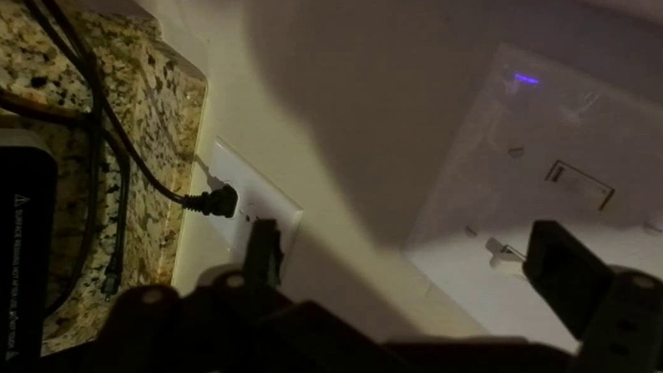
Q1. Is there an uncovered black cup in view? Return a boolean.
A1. False

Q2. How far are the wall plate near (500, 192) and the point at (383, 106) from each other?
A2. 3.3 inches.

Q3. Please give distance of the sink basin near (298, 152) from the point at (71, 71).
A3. The camera can't see the sink basin from here.

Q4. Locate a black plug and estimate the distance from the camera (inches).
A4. (221, 201), 15.1 inches

